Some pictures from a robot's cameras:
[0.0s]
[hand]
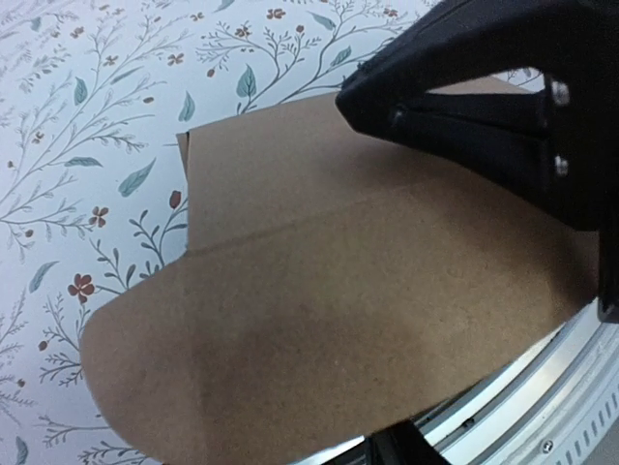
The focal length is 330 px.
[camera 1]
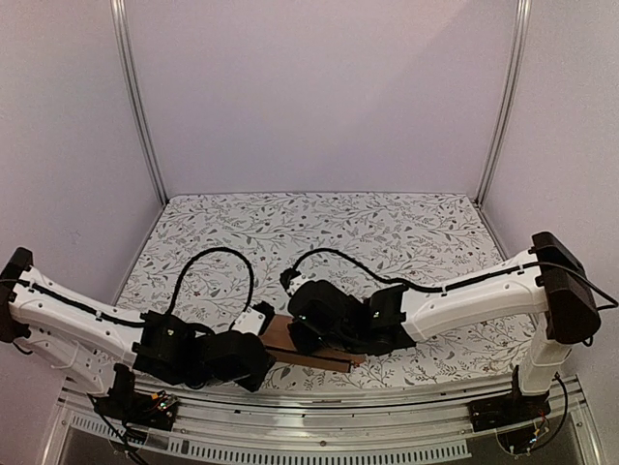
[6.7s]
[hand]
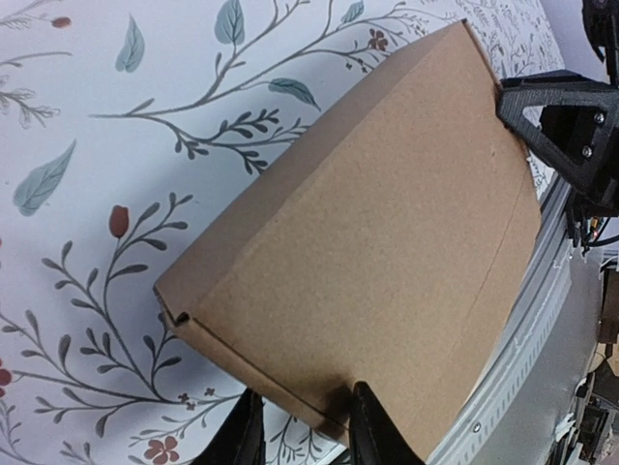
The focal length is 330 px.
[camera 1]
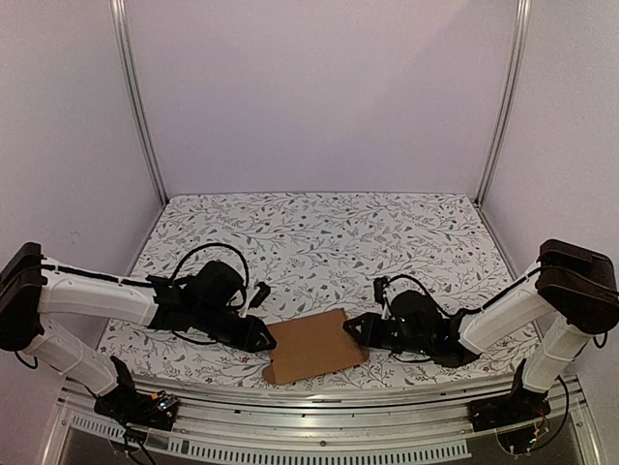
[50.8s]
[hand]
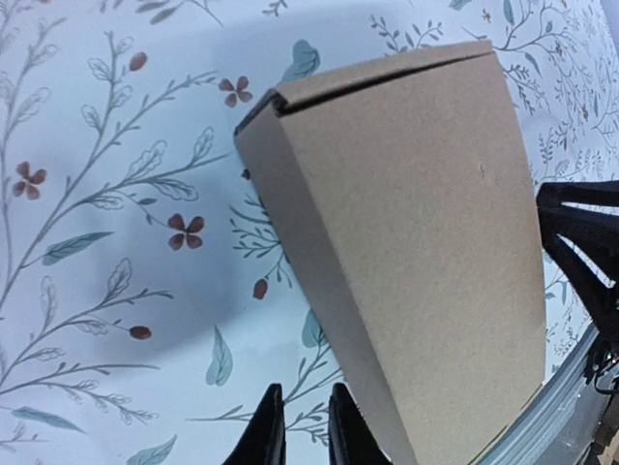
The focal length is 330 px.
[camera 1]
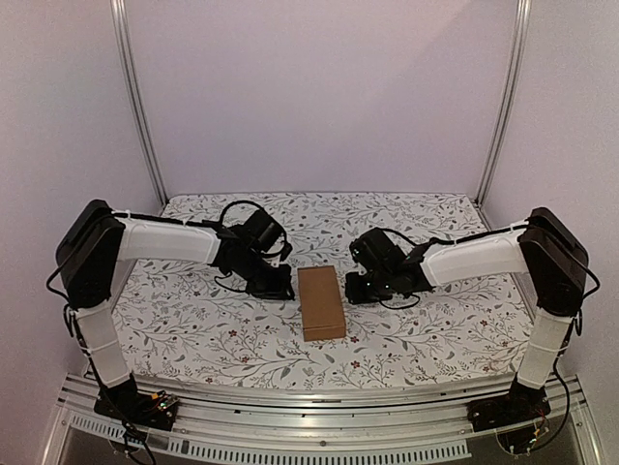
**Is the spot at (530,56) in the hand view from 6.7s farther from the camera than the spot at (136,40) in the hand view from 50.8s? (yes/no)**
yes

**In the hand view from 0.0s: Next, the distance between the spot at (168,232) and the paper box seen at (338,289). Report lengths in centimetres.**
approx. 14.8 cm

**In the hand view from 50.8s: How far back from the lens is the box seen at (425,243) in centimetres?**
approx. 9.1 cm

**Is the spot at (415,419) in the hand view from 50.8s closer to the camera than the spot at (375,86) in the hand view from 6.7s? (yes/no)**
yes

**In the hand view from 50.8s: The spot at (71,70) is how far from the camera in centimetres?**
approx. 8.8 cm

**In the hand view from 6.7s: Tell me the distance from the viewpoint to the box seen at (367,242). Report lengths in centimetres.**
approx. 9.8 cm

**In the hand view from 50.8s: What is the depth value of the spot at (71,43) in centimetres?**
approx. 8.6 cm

